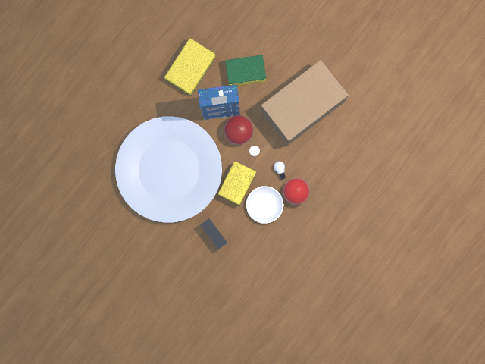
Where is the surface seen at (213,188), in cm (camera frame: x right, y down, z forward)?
(-6.8, 1.5, 208.8)

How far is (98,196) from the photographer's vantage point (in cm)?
210.5

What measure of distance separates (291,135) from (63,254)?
603 mm

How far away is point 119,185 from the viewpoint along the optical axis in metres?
2.09

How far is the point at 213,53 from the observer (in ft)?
6.89

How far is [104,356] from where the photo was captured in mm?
2072

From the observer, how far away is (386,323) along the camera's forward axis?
81.62 inches

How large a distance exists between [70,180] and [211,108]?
39.3 cm

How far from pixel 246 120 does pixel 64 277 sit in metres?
0.56

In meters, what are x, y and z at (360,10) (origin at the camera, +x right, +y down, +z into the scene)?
(0.283, -0.410, 2.139)

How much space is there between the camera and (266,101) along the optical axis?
79.85 inches

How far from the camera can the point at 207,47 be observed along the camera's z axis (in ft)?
7.00

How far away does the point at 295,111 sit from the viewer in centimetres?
202.5

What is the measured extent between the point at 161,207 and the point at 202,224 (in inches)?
4.25
